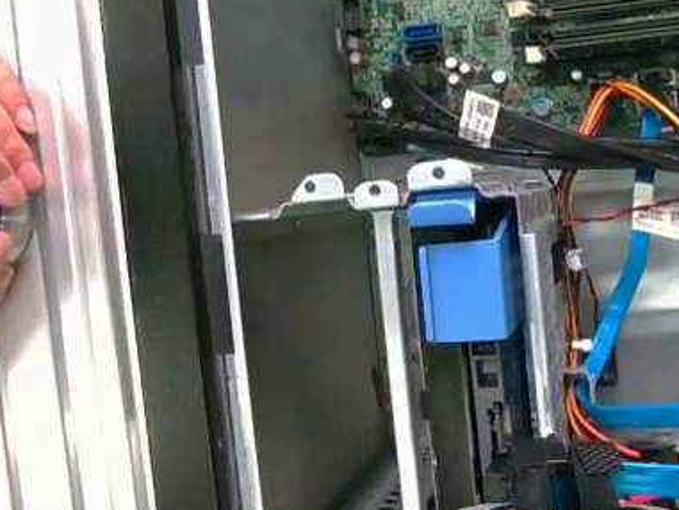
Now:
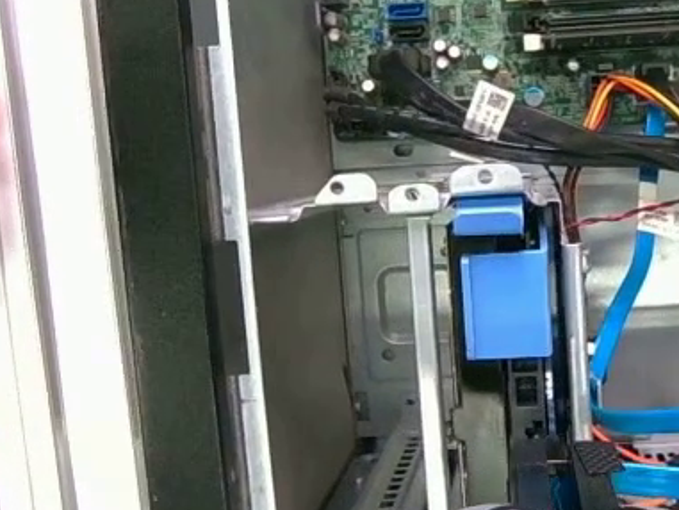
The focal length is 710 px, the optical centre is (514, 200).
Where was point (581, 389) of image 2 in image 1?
[543, 374]
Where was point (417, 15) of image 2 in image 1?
[431, 35]
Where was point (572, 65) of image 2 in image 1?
[576, 74]
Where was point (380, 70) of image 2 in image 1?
[387, 86]
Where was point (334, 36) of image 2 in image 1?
[355, 59]
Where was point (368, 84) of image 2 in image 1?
[387, 102]
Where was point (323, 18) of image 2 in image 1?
[345, 43]
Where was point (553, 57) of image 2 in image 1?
[560, 69]
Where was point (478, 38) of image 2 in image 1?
[489, 54]
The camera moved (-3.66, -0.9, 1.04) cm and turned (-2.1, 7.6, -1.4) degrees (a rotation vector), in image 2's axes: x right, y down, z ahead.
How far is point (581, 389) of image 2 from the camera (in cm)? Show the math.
In image 1: (543, 374)
Lens distortion: small
Corrected for the turn = (543, 374) rotated by (2.1, -7.6, 1.4) degrees = (445, 347)
Disparity in x = 445 − 581 = -136 px
Pixels from centre = 445 − 514 = -69 px
Depth = (focal length × move right − pixels from centre × move ahead) ÷ disparity = (710 × (-3.66) − (-69) × 1.04) ÷ (-136) = (-2598.6 − (-71.76)) ÷ (-136) = -2526.84 ÷ (-136) = 18.6 cm
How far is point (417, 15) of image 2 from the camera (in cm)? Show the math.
In image 1: (431, 35)
Lens distortion: small
Corrected for the turn = (431, 35) rotated by (2.1, -7.6, 1.4) degrees = (337, 0)
Disparity in x = 337 − 417 = -80 px
Pixels from centre = 337 − 514 = -177 px
Depth = (focal length × move right − pixels from centre × move ahead) ÷ disparity = (710 × (-3.66) − (-177) × 1.04) ÷ (-80) = (-2598.6 − (-184.08)) ÷ (-80) = -2414.52 ÷ (-80) = 30.2 cm
